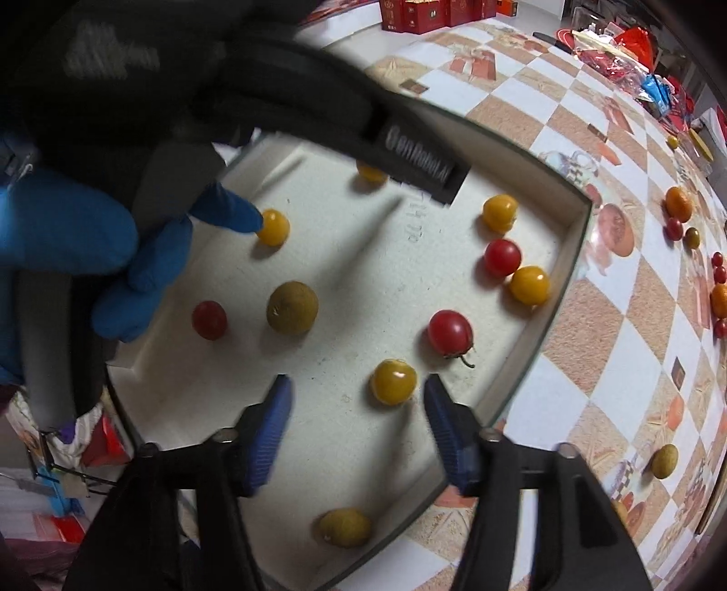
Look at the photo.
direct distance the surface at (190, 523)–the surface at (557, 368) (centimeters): 26.9
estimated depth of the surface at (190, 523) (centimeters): 13.2
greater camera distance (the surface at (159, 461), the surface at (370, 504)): surface at (370, 504)
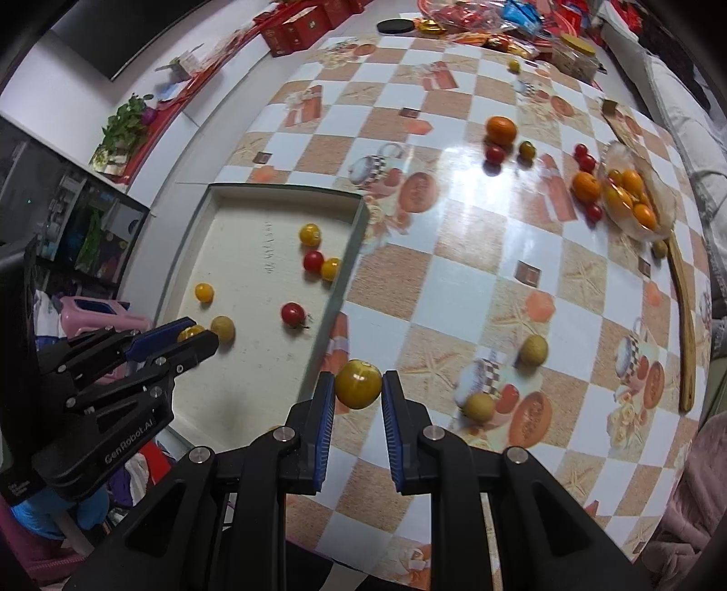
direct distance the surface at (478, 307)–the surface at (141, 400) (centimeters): 25.1
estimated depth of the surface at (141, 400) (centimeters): 9.7
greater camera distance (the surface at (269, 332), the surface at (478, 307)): surface at (269, 332)
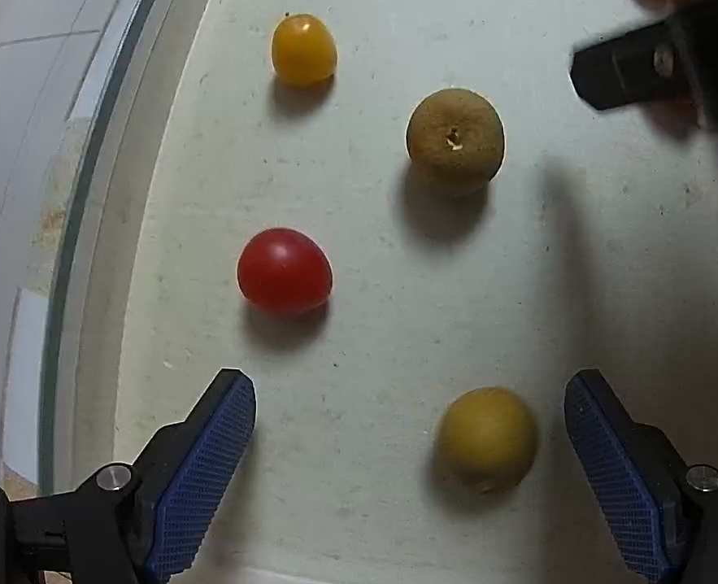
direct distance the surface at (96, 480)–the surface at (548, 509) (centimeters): 11.1
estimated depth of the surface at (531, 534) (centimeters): 12.2
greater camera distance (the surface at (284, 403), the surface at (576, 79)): surface at (284, 403)
